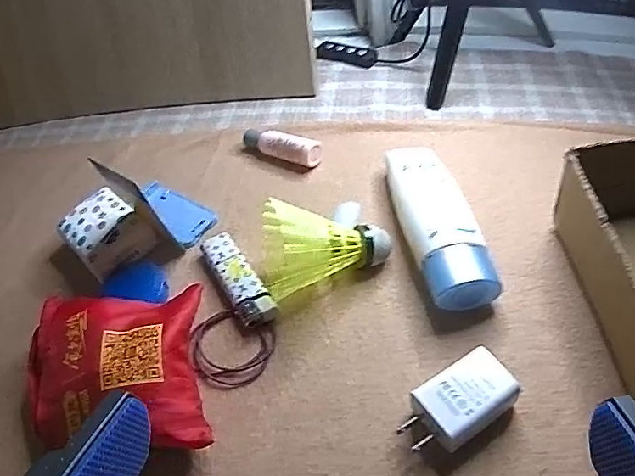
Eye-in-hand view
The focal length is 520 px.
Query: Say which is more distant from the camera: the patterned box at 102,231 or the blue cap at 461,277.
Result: the patterned box
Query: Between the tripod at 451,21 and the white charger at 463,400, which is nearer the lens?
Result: the white charger
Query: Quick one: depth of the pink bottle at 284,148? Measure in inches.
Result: 16.1 in
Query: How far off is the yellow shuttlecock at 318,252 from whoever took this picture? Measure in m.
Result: 0.303 m
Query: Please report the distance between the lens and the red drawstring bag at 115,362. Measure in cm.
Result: 25.0 cm
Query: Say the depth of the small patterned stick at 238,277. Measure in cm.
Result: 33.0 cm
